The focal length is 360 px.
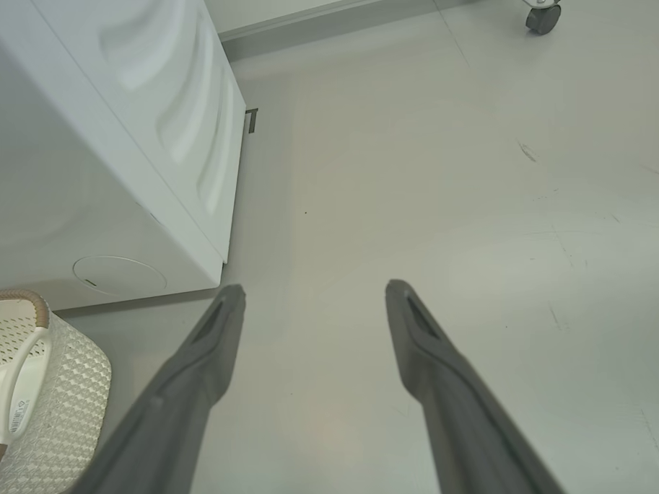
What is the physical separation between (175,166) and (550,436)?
1.548 ft

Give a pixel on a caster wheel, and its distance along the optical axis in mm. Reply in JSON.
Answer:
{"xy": [540, 18], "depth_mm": 657}

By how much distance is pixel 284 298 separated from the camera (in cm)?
47.8

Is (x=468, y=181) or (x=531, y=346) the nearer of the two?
(x=531, y=346)

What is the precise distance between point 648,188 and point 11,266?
2.597 ft

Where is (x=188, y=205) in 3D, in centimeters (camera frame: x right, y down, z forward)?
(-16.5, -4.9, 41.3)

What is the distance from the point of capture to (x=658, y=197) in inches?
17.72

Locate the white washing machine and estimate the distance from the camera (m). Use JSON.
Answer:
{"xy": [72, 133], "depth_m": 0.260}

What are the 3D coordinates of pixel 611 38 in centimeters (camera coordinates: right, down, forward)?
(50.4, -37.3, 63.3)

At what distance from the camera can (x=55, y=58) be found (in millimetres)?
246

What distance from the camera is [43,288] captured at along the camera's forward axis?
44.6 cm

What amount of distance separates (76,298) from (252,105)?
48.6cm

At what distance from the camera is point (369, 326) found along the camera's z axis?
43.3 centimetres

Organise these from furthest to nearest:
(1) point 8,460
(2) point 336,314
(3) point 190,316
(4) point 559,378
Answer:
(3) point 190,316 → (2) point 336,314 → (4) point 559,378 → (1) point 8,460

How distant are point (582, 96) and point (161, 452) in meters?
0.725

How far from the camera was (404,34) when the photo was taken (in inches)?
30.13

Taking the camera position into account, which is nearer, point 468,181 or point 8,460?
point 8,460

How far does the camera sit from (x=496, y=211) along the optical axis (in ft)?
1.600

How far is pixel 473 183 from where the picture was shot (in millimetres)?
521
